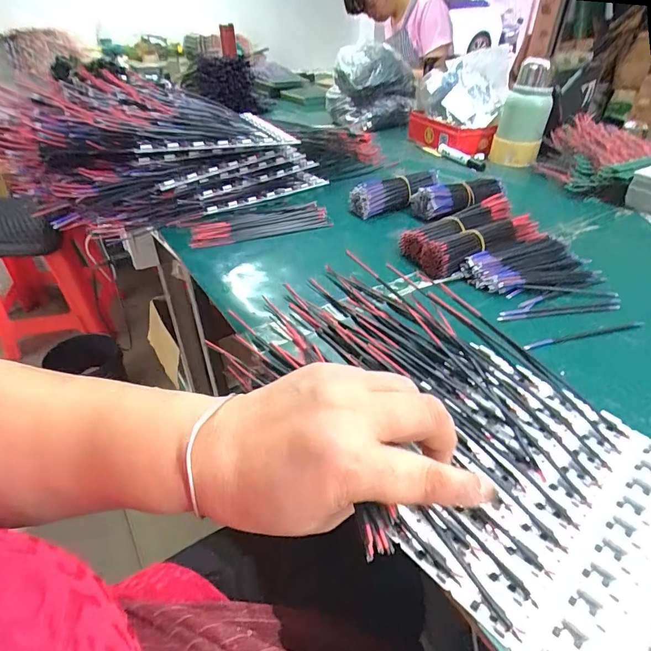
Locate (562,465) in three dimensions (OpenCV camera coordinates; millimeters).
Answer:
(168, 99, 289)

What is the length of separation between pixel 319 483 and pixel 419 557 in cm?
10.8

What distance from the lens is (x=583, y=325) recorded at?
1.400 feet

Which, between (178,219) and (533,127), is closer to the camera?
(178,219)

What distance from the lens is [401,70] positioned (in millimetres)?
1065

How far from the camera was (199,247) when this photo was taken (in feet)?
1.776

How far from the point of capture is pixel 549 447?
0.301 meters

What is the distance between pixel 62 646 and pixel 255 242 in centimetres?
47.7

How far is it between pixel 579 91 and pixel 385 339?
3.536 feet

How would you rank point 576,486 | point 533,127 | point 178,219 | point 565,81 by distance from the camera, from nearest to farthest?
point 576,486 < point 178,219 < point 533,127 < point 565,81

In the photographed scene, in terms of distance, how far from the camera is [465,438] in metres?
0.301

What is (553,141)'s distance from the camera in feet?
2.610

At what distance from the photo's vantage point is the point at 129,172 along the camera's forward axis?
55.9cm

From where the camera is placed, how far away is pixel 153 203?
0.588 metres

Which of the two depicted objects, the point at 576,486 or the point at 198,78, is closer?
the point at 576,486

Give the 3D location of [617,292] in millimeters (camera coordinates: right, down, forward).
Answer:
(342, -39, 478)

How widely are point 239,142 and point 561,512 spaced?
23.60 inches

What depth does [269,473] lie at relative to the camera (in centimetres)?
19.0

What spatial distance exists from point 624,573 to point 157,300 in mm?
1114

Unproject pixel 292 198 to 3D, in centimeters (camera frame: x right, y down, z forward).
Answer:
(-5.7, -21.9, 70.3)

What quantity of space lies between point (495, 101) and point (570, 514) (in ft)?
2.947

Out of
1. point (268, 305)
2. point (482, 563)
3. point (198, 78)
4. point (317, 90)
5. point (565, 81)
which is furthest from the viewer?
point (317, 90)

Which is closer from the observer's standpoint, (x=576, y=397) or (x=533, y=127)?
(x=576, y=397)
